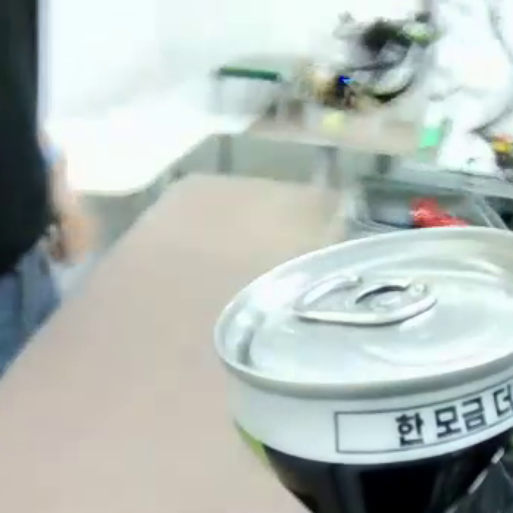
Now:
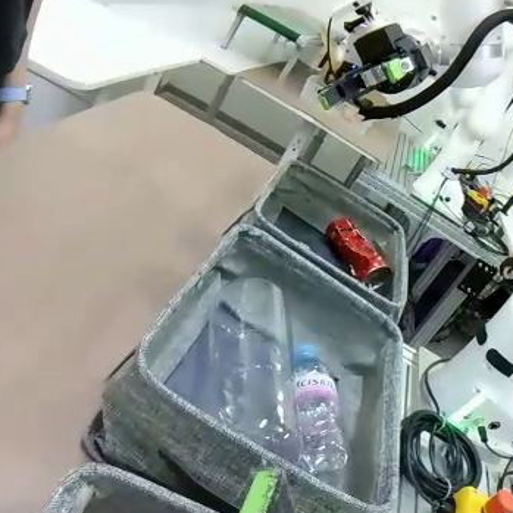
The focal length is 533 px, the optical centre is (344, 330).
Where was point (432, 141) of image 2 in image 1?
[438, 116]
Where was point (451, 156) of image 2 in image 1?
[468, 119]
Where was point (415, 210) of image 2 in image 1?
[452, 182]
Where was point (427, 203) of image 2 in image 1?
[458, 171]
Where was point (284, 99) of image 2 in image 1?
[296, 133]
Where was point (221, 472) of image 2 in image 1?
hidden
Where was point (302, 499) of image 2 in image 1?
out of view
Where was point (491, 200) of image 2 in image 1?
out of view
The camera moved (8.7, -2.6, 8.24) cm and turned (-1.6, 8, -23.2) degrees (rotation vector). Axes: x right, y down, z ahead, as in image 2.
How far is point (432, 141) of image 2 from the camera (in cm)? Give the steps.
In image 1: (438, 116)
Lens distortion: too large to triangulate
Estimated depth ≈ 209.5 cm
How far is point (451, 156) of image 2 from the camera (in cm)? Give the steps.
In image 1: (468, 119)
Lens distortion: too large to triangulate
Estimated depth ≈ 185.4 cm
